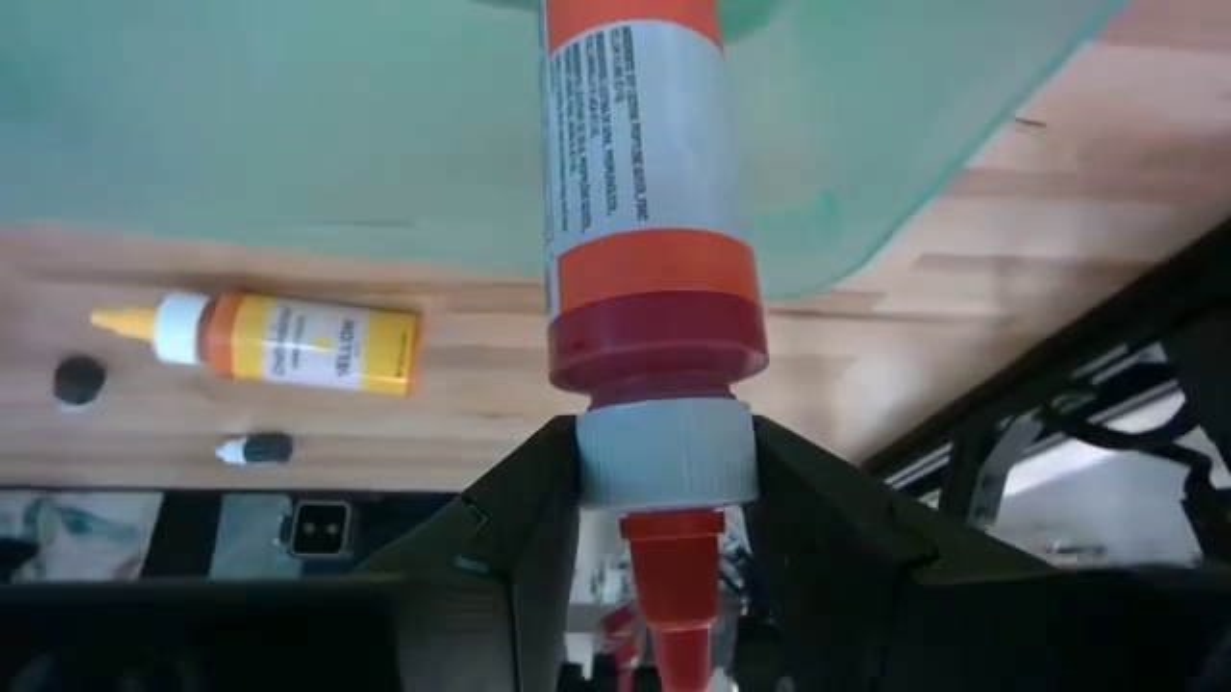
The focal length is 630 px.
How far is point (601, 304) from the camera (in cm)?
9.2
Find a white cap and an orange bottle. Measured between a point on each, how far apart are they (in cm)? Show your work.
White cap: pixel (668, 448), depth ≈ 8.9 cm
Orange bottle: pixel (258, 337), depth ≈ 24.0 cm
Difference in the image plane ≈ 14.6 cm
Depth difference = 24.0 - 8.9 = 15.1 cm
Straight-line distance = √(difference in the image plane² + depth difference²) = √(14.6² + 15.1²) = 21.0 cm
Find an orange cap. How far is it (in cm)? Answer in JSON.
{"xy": [674, 537], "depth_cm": 9.3}
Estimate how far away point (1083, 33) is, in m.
0.15
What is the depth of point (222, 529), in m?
0.54
